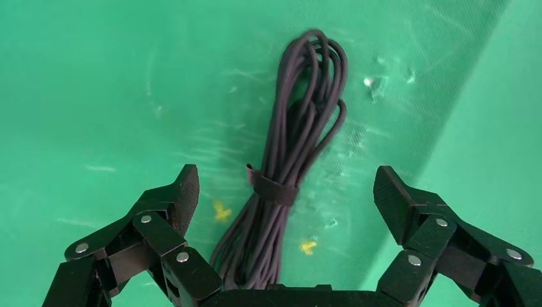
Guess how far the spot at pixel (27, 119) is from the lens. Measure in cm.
17.2 cm.
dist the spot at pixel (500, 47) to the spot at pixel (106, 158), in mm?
It's about 259 mm.
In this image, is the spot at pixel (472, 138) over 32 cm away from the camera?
No.
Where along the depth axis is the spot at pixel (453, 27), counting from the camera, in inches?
6.7 in or so.
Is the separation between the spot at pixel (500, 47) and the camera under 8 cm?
No.
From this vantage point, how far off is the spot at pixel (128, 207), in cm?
That's 18.4 cm.
